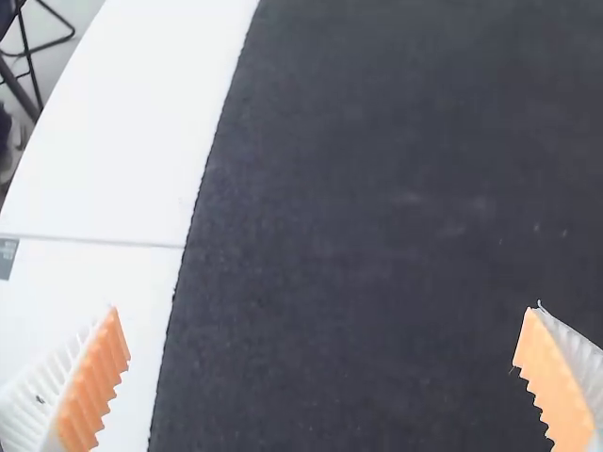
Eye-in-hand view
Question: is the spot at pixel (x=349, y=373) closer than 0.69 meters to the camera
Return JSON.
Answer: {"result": true}

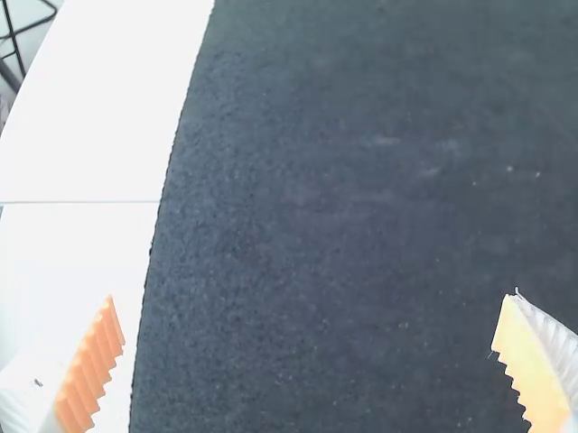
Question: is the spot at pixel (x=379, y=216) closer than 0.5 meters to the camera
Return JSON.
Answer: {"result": true}

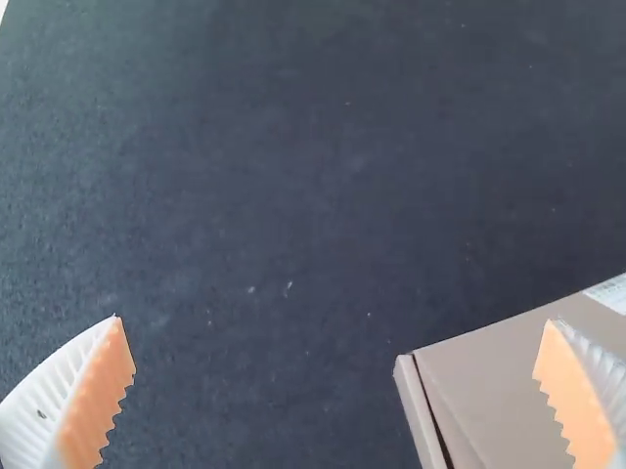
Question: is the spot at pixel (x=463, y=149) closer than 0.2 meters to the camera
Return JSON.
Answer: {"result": false}

